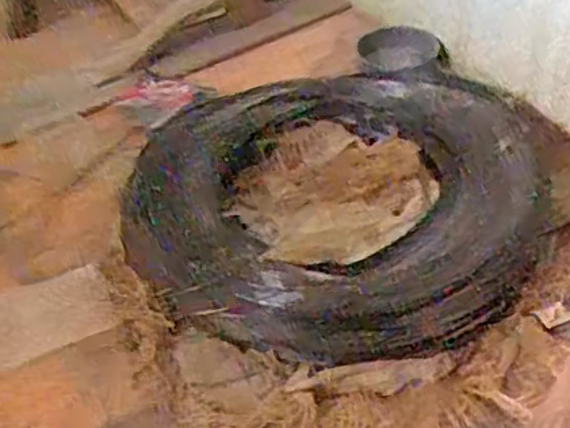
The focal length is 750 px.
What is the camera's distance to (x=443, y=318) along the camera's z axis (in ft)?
1.849

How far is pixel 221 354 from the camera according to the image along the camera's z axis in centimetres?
56.7

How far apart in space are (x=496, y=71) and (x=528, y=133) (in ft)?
0.429

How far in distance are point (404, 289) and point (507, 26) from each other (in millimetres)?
336

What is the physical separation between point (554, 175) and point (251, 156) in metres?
0.284

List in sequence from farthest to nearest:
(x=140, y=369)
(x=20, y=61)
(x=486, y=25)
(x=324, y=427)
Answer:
(x=20, y=61)
(x=486, y=25)
(x=140, y=369)
(x=324, y=427)

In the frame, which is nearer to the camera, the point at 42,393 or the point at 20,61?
the point at 42,393

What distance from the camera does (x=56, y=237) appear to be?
2.284ft

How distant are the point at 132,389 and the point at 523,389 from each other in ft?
0.947

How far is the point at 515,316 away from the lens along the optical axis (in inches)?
23.03

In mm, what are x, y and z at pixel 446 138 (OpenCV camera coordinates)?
(153, -71, 717)

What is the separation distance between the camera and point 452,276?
594 millimetres

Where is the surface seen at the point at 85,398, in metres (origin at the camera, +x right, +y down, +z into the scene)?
(-0.150, 0.139, 0.568)

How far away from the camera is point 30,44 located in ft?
3.081

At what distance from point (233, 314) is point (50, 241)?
0.224 m

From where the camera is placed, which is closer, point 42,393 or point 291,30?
point 42,393

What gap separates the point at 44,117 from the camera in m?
0.817

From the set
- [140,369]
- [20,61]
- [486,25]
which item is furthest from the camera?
[20,61]

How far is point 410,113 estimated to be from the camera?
0.729m

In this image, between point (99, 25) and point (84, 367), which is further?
point (99, 25)

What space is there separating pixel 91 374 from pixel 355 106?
34.6cm

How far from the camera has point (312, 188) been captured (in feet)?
2.160

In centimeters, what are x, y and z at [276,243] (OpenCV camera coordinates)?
(-0.6, 2.3, 60.4)
